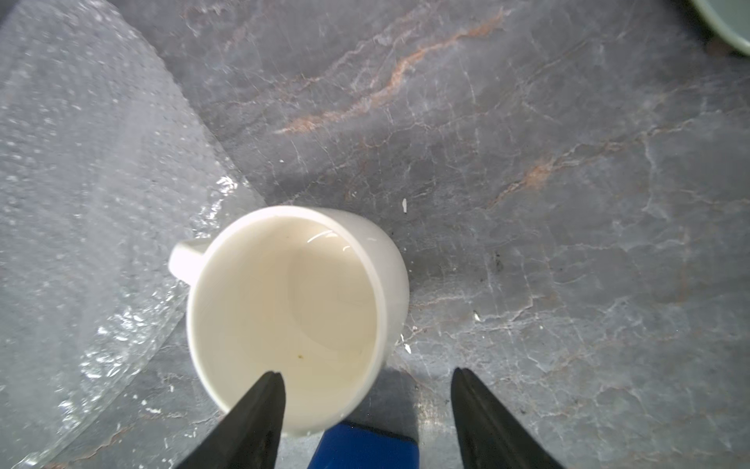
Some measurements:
[request] The bubble wrap located at (80, 183), relative to the gripper: left side or right side?
[reply] Left
[request] Using the camera on the wrist, should the hand be nudged up or down to point right at the bubble wrap located at (80, 183)?
[reply] Up
[request] how far do I still have to push forward to be even with the bubble wrap located at (80, 183)
I need it in cm.
[reply] 15.8cm
